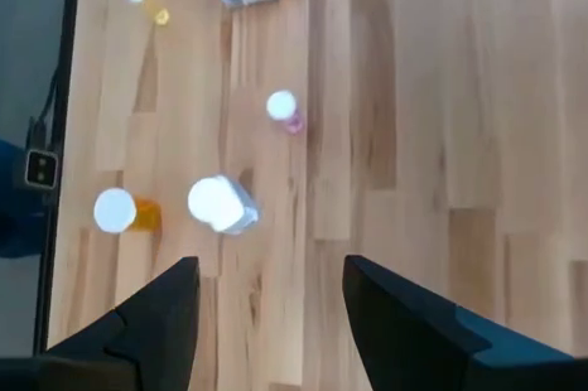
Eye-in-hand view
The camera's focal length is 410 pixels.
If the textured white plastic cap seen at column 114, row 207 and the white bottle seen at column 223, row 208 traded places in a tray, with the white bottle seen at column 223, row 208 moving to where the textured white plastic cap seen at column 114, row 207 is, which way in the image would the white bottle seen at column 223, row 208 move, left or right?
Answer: left
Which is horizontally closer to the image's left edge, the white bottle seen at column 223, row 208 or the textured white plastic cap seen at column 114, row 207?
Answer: the textured white plastic cap
